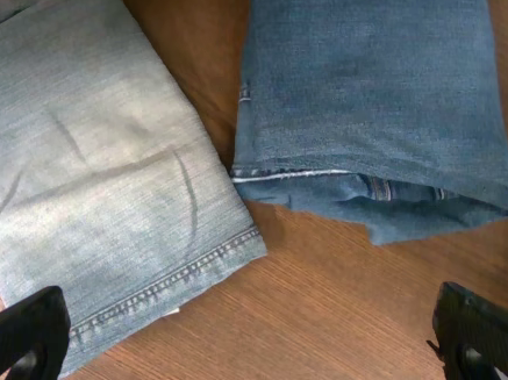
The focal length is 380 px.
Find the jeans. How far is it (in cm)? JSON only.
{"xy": [107, 213], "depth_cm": 24.6}
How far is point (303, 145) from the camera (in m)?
0.237
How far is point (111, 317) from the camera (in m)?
0.234
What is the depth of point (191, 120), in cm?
27.4
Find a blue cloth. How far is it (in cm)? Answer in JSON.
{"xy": [373, 147], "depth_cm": 24.1}
